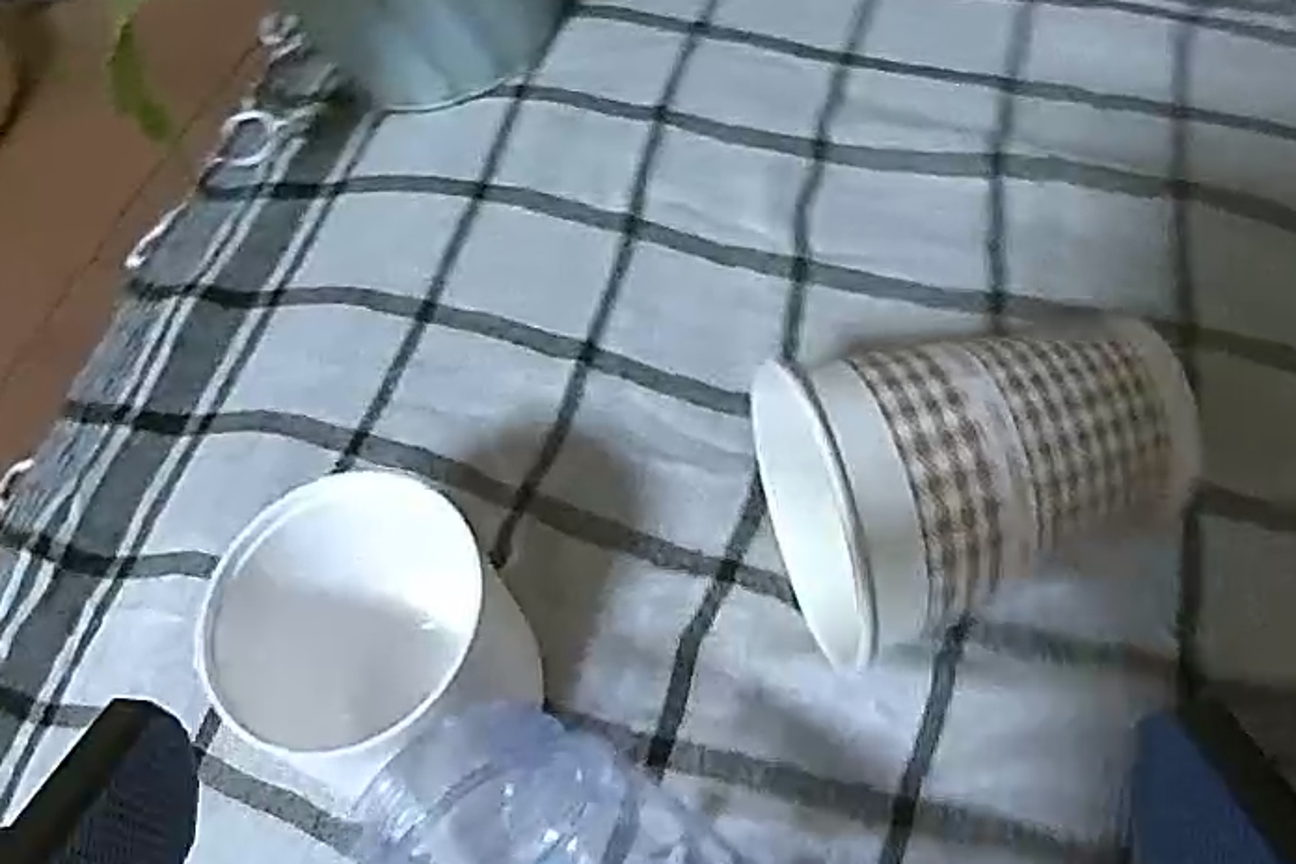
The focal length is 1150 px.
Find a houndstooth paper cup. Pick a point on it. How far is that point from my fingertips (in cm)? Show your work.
Where the fingertips would meet: pixel (659, 681), depth ≈ 13.1 cm
Houndstooth paper cup: pixel (918, 475), depth ≈ 22.7 cm
Forward = object depth - fingertip depth = 22.7 - 13.1 = 9.6 cm
Right of the fingertips ≈ 5.2 cm
Down from the fingertips ≈ -1.6 cm
Straight-line distance = √(forward² + right² + down²) = √(9.6² + 5.2² + (-1.6)²) = 11.0 cm
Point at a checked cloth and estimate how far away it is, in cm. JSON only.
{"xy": [898, 73], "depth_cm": 39.2}
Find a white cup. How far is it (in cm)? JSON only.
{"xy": [360, 611], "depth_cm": 25.3}
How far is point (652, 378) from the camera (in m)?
0.332
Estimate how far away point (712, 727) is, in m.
0.266
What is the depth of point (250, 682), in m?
0.234
